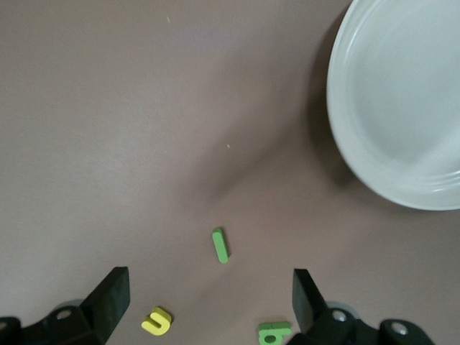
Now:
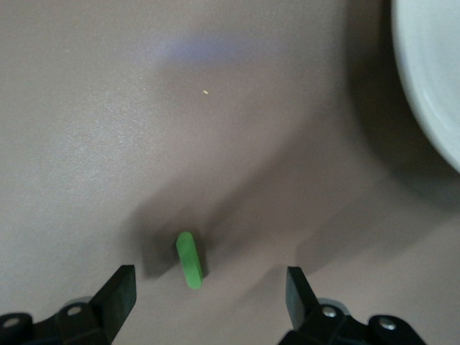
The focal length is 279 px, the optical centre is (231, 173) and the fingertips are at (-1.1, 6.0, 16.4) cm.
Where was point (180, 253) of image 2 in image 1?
[214, 240]
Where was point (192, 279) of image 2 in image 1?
[222, 257]
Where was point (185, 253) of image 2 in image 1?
[218, 240]
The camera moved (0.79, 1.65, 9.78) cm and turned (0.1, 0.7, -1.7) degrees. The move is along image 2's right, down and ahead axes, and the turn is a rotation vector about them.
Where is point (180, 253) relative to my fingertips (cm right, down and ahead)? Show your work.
Match in image 1: (214, 240)
Lens distortion: small
With the camera's turn undone = (214, 240) rotated by (-0.1, -0.7, 1.7) degrees = (209, 240)
Disparity in x = 209 - 180 = 29 px
Pixels from centre = 209 - 231 = -22 px
Depth = (focal length * move right - pixels from centre * move ahead) / disparity = (279 * 0.79 - (-22) * 9.78) / 29 = (220.41 - (-215.16)) / 29 = 435.57 / 29 = 15.0 cm
Right of the camera = (x - centre x) * depth / focal length = (180 - 231) * 15.0 / 279 = -2.7 cm
Down from the camera = (y - centre y) * depth / focal length = (253 - 173) * 15.0 / 279 = 4.3 cm
Offset = (right, down, depth) - fingertips = (-2.7, 4.3, 15.0) - (-1.1, 6.0, 16.4) = (-1.6, -1.7, -1.4) cm
Between the fingers? no
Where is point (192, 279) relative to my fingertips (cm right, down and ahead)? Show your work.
Match in image 1: (222, 257)
Lens distortion: small
With the camera's turn undone = (222, 257) rotated by (-0.1, -0.7, 1.7) degrees = (216, 257)
Disparity in x = 216 - 192 = 24 px
Pixels from centre = 216 - 231 = -15 px
Depth = (focal length * move right - pixels from centre * move ahead) / disparity = (279 * 0.79 - (-15) * 9.78) / 24 = (220.41 - (-146.7)) / 24 = 367.11 / 24 = 15.3 cm
Right of the camera = (x - centre x) * depth / focal length = (192 - 231) * 15.3 / 279 = -2.1 cm
Down from the camera = (y - centre y) * depth / focal length = (279 - 173) * 15.3 / 279 = 5.8 cm
Offset = (right, down, depth) - fingertips = (-2.1, 5.8, 15.3) - (-1.1, 6.0, 16.4) = (-1.0, -0.2, -1.1) cm
Between the fingers? yes
